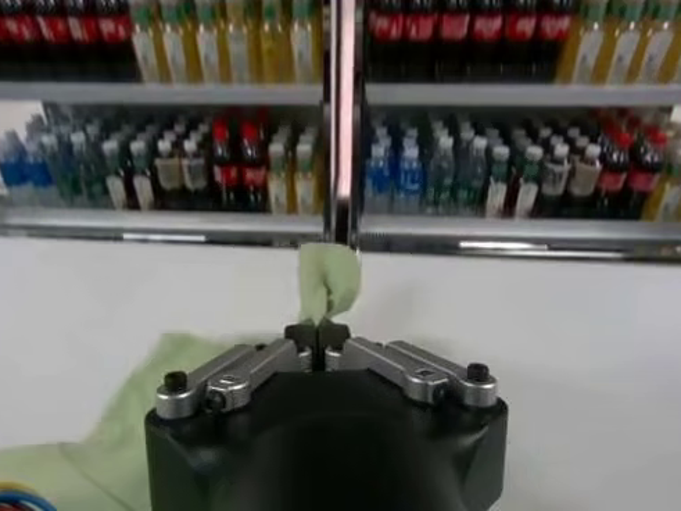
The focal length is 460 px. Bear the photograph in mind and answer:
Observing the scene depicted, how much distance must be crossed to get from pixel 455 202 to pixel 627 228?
0.419 meters

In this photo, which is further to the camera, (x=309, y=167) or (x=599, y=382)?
(x=309, y=167)

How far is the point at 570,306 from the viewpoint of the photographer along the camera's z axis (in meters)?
0.292

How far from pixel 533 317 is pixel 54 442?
10.50 inches

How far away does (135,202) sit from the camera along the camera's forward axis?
122.0 cm

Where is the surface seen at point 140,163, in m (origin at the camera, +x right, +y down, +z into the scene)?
(-0.516, -0.237, 1.171)

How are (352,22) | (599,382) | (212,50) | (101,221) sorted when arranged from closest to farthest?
(599,382), (352,22), (212,50), (101,221)

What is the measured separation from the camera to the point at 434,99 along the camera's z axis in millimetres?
1022

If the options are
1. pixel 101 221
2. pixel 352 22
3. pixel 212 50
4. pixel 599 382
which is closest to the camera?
pixel 599 382

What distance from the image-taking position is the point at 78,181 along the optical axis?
47.09 inches

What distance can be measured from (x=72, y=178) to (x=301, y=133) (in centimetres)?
61.6

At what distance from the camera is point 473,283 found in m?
0.312

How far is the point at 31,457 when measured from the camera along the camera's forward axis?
0.203 metres

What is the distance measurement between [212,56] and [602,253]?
1037mm

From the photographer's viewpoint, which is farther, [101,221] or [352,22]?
[101,221]

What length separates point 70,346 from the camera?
258 millimetres

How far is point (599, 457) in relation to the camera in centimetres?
20.7

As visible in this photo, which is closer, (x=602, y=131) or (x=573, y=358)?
(x=573, y=358)

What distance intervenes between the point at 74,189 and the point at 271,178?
53.5 centimetres

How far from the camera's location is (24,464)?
0.655ft

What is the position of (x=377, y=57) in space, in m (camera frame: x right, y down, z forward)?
(0.082, -0.439, 1.027)

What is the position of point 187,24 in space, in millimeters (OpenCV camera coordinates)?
(-343, -517, 1022)

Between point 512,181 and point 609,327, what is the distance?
3.092 ft
